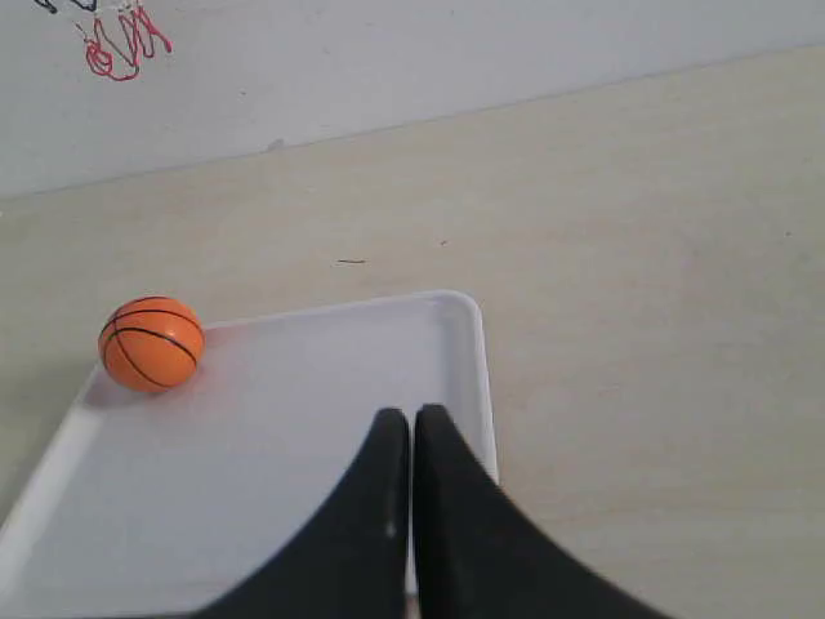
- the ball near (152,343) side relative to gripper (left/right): left
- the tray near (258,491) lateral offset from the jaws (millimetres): left: 77
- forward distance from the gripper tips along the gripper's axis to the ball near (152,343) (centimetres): 23.7
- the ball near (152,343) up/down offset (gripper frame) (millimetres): down: 91
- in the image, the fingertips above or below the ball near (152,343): below
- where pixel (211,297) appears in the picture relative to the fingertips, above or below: above
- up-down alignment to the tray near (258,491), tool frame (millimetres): down: 146
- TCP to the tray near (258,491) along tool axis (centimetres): 17.3
